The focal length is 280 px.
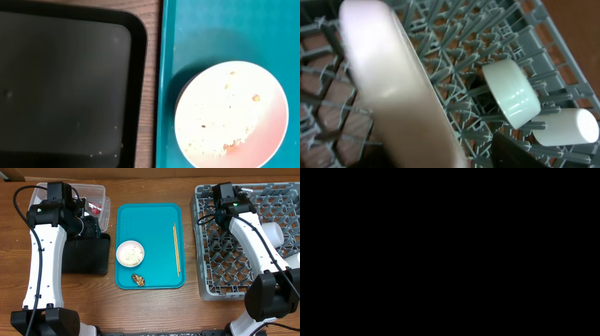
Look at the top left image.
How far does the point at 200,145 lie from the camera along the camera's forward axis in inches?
12.28

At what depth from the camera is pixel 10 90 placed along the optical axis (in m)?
0.282

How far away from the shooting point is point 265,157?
0.296 meters

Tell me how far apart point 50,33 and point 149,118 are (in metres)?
0.141

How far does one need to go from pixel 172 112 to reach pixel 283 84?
0.140 m

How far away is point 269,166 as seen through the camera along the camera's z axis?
35.1cm

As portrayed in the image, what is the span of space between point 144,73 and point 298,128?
0.213m

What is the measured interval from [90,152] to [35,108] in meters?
0.077

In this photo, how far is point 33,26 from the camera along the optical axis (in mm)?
277

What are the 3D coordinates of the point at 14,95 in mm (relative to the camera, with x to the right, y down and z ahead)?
(-142, 13, 283)

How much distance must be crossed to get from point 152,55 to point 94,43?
6.4cm

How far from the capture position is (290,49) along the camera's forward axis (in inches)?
13.13

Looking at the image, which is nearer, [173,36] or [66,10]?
[66,10]

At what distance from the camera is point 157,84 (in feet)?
1.026

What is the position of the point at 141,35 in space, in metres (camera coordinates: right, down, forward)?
(-0.009, -0.050, 0.286)

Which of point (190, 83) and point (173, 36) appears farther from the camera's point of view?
point (173, 36)

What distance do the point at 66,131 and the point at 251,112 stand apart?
207 mm

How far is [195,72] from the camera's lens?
317 millimetres

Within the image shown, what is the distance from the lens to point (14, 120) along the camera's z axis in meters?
0.286

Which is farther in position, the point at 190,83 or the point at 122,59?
the point at 122,59

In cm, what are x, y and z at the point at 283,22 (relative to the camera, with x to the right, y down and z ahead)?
(15.4, -7.1, 32.8)
